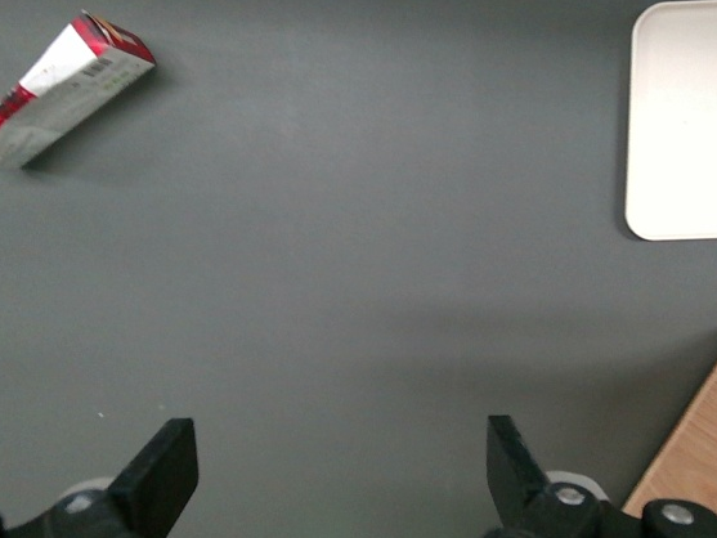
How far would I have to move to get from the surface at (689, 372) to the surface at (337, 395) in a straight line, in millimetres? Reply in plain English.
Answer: The distance separating the surface at (689, 372) and the surface at (337, 395) is roughly 443 millimetres.
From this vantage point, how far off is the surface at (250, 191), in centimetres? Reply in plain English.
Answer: The estimated depth of the surface at (250, 191) from the camera is 60.0 centimetres.
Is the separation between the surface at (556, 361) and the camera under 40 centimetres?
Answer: No
